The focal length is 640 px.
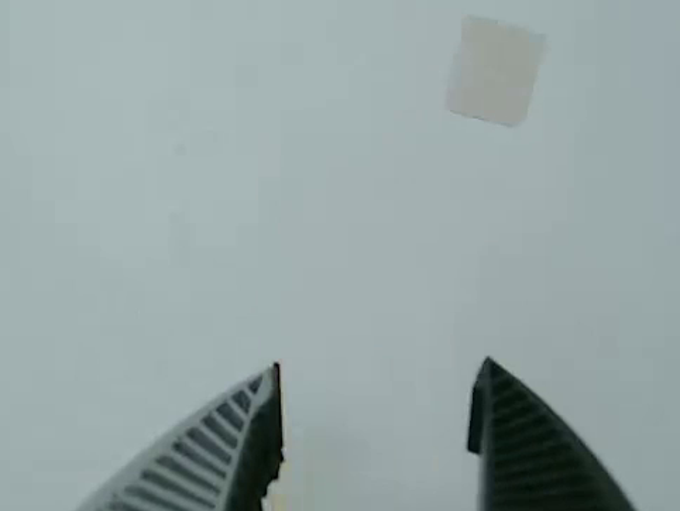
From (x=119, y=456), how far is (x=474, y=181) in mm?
321

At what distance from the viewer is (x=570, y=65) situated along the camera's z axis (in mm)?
432

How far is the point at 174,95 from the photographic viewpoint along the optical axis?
15.44 inches

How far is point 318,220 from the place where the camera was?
432mm

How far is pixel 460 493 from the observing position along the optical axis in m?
0.52

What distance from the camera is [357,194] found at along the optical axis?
43.2 cm

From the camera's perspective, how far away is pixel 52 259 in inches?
16.04

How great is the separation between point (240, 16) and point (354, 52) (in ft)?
0.24

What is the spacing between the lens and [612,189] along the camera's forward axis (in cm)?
46.5

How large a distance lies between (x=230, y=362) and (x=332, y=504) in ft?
0.48

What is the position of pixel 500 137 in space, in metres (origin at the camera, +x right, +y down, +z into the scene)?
(0.110, -0.081, 0.439)

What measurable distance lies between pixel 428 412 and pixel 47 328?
0.921 feet

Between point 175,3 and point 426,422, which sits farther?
point 426,422

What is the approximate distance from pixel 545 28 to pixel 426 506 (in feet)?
1.22

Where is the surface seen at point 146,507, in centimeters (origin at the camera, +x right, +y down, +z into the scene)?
(-2.6, 3.3, 8.3)

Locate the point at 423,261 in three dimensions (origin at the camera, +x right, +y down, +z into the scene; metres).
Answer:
(0.060, 0.005, 0.456)

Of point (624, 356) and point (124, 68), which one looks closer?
point (124, 68)

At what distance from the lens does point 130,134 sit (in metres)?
0.39

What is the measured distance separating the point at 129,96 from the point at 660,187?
375mm

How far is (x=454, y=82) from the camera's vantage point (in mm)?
422
